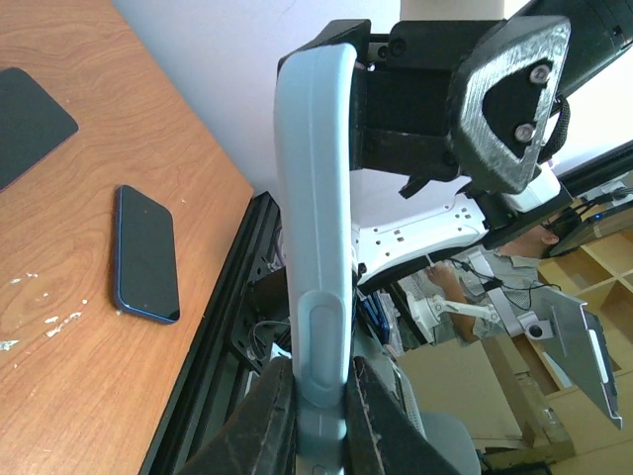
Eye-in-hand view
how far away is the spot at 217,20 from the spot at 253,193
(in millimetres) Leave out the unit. 308
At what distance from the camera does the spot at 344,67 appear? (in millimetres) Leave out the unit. 60
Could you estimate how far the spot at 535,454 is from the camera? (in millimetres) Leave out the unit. 2858
